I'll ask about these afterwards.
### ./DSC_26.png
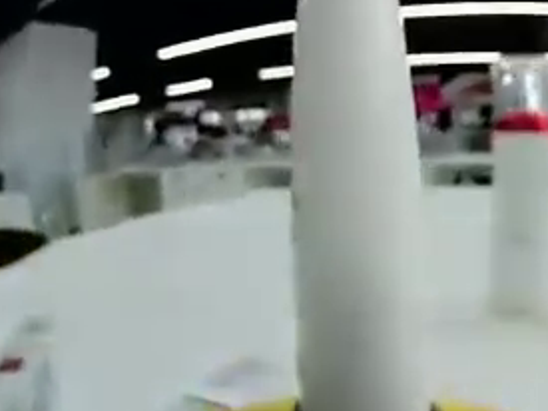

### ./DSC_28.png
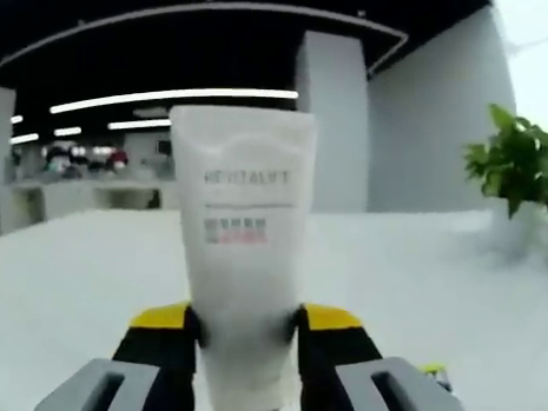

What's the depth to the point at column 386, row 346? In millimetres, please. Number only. 207
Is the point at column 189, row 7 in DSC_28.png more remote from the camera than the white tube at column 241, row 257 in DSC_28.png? yes
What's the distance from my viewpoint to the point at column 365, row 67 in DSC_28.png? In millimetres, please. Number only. 3164
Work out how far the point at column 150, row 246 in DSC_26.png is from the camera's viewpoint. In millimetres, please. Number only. 563
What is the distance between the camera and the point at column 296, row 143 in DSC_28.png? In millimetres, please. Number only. 97
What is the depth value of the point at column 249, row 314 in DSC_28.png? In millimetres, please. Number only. 96
